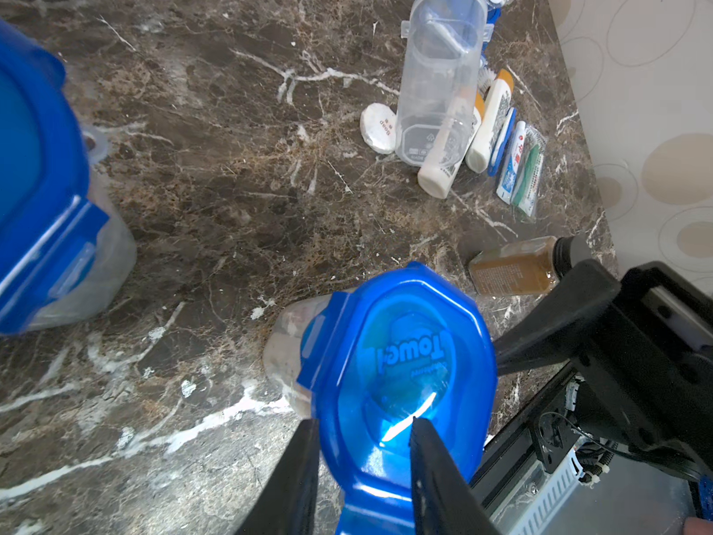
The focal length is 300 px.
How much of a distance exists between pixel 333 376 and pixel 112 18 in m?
0.269

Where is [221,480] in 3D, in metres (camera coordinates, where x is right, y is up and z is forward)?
(-0.092, -0.137, 0.208)

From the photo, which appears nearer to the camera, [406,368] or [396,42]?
[406,368]

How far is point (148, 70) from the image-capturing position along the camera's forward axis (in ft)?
0.698

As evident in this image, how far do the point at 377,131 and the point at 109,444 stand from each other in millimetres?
298

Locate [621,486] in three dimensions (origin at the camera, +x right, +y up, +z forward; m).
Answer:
(0.407, -0.314, 0.447)

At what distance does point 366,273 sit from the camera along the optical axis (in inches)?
10.96

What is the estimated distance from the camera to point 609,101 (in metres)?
0.523

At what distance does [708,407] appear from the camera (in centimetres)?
11.5

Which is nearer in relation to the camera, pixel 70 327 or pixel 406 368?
pixel 406 368

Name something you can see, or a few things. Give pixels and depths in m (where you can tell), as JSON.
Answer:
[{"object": "small brown jar", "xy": [514, 268], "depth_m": 0.294}, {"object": "empty clear jar", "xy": [440, 83]}, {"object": "round packet", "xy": [377, 127], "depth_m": 0.289}]

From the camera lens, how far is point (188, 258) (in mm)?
212

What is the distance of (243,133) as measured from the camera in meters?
0.239

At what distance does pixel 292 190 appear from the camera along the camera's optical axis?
25.3 centimetres

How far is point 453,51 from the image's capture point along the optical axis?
0.280m

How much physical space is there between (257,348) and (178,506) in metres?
0.101

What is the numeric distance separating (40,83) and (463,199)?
346mm

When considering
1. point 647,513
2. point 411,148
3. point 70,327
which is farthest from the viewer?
point 647,513
